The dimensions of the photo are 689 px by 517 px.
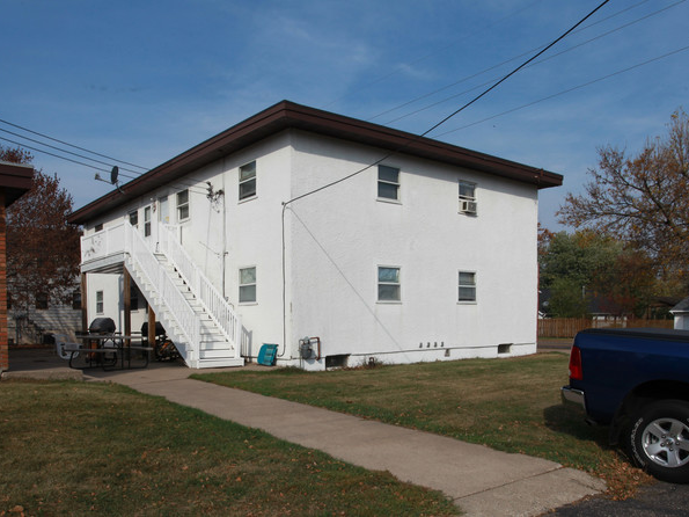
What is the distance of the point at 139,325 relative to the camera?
72.8 ft

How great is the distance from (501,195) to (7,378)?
574 inches

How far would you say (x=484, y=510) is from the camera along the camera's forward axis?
468 centimetres

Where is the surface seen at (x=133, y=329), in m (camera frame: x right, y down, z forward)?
(-7.97, 2.69, 22.62)

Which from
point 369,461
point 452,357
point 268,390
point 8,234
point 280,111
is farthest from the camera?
point 8,234

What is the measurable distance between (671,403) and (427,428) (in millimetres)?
2788

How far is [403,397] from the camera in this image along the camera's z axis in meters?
9.68

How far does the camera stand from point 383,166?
15.8m

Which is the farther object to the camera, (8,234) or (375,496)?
(8,234)

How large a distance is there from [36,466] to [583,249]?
6351 cm

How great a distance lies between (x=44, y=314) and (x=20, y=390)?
25.2m

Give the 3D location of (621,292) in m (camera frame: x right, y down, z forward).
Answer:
(20.14, 2.49, 44.31)

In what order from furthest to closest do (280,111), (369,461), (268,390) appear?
(280,111) > (268,390) > (369,461)

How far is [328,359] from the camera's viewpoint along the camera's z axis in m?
14.6

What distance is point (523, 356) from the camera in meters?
19.0

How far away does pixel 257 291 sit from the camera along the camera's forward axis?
1471cm

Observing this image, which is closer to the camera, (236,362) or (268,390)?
(268,390)

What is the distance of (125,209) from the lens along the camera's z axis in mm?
22424

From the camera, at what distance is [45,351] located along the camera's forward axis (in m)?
21.7

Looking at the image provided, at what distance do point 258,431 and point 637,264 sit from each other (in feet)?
77.2

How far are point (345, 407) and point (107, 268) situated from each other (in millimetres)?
12909

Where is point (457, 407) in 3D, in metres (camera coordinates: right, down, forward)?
(1.63, 2.15, 8.72)

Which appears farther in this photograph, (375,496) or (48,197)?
(48,197)
